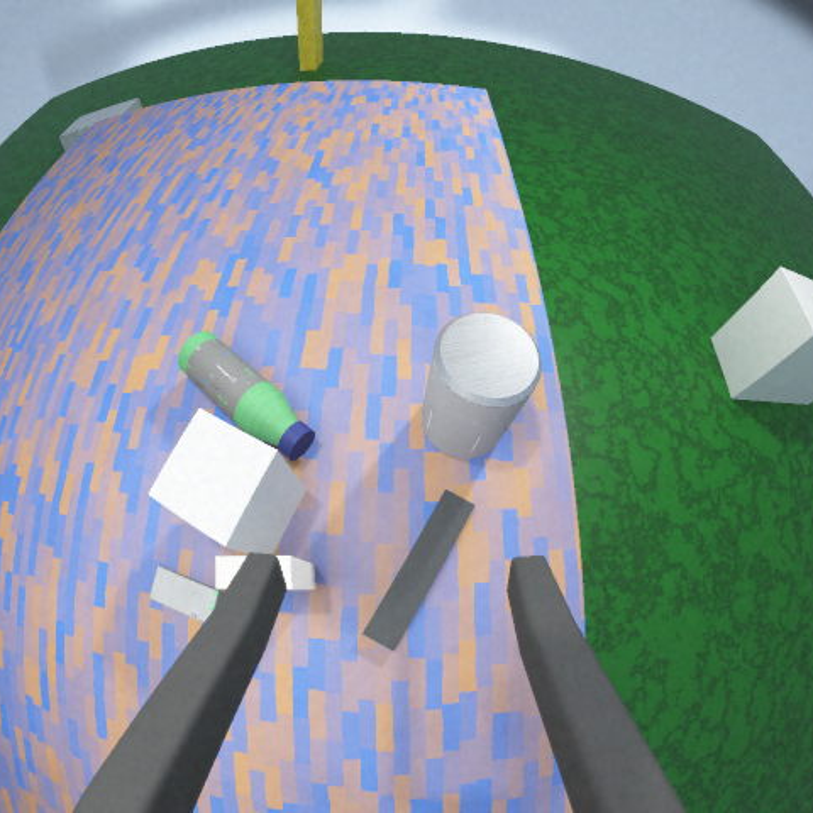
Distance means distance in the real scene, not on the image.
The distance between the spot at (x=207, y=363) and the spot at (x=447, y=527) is 0.241 m.
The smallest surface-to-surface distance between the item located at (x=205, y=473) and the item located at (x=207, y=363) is 0.012 m.
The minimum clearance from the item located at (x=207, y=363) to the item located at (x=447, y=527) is 0.113 m.
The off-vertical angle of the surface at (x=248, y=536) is 0°.
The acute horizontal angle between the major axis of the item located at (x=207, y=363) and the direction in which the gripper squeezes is 37°.
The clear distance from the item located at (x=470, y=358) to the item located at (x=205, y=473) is 0.110 m.
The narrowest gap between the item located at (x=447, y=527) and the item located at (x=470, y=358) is 0.031 m.
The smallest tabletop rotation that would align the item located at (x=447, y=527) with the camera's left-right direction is 60°.
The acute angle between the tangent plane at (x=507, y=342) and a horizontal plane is 0°.
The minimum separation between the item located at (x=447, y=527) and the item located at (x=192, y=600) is 0.117 m.
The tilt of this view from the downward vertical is 25°.
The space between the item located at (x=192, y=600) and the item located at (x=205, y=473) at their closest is 0.043 m.
